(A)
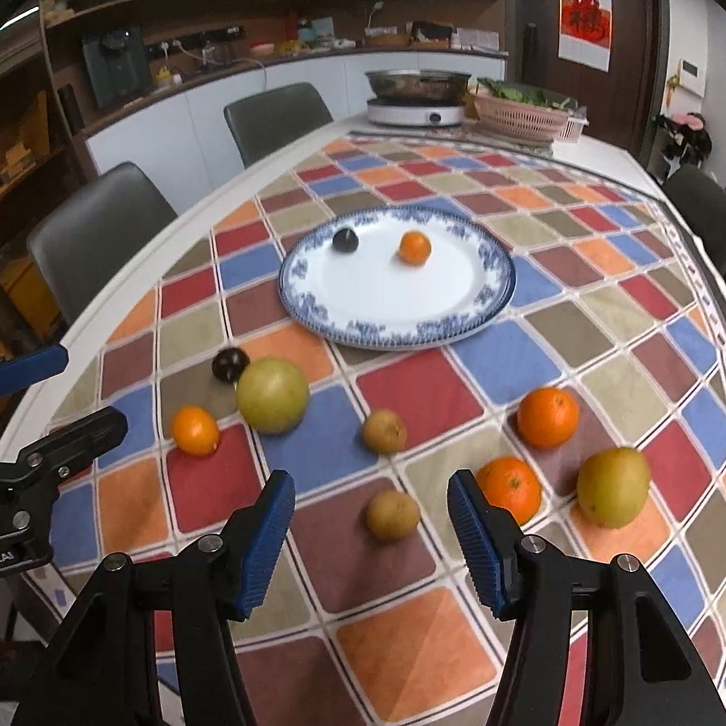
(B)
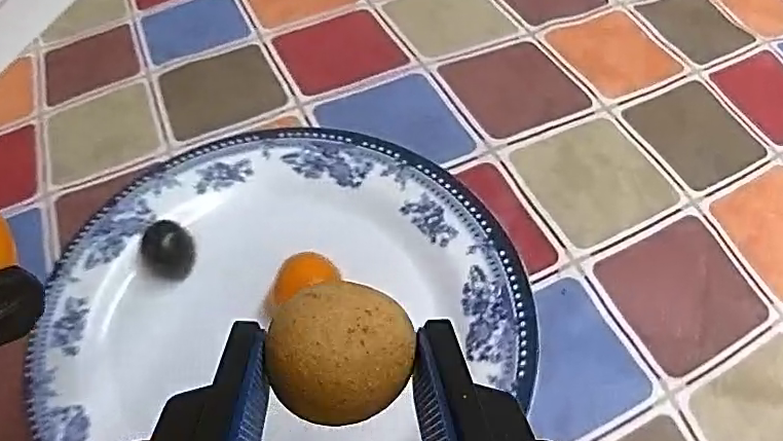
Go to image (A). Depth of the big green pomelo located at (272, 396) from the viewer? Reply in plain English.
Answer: Approximately 0.201 m.
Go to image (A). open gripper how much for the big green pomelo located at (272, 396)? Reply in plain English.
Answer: Maybe 0.048 m.
